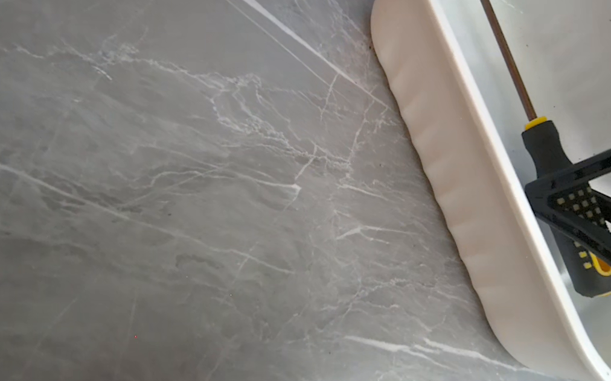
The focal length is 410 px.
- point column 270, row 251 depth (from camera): 18 cm
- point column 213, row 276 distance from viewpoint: 17 cm
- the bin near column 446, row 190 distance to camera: 19 cm
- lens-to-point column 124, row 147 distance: 18 cm
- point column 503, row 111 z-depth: 24 cm
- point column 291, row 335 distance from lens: 17 cm
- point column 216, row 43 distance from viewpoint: 20 cm
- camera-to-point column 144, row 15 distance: 20 cm
